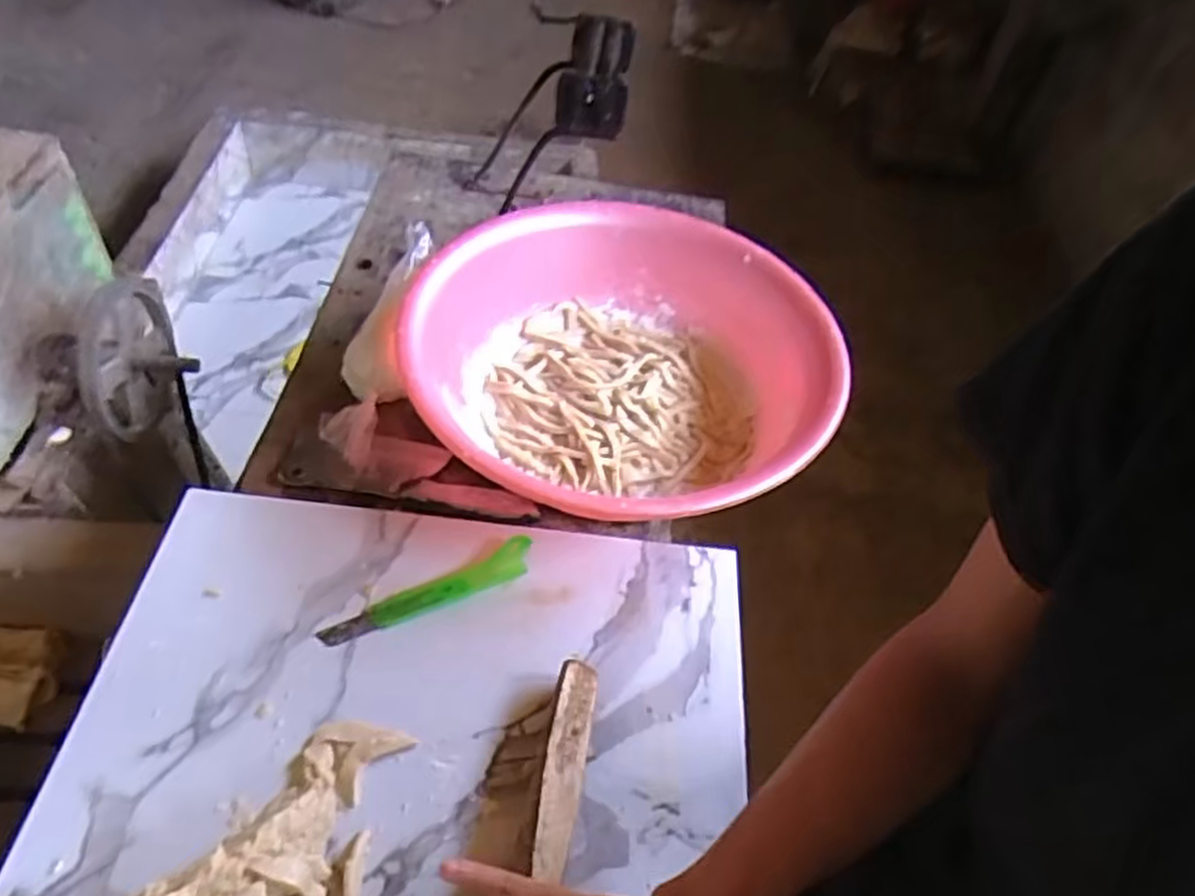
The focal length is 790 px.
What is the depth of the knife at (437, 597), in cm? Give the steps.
Edges: (324, 645), (531, 545)
Physical size across the line of sight ≈ 19.1 cm
Size in pixels = √((531 - 324)² + (645 - 545)²) = 230 px
Depth = focal length · physical size / size in pixels = 790 · 19.1 / 230 = 65.6 cm
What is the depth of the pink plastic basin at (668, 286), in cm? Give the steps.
Edges: (397, 359), (851, 359)
Physical size across the line of sight ≈ 44.9 cm
Size in pixels = 851 - 397 = 454 px
Depth = focal length · physical size / size in pixels = 790 · 44.9 / 454 = 78.1 cm
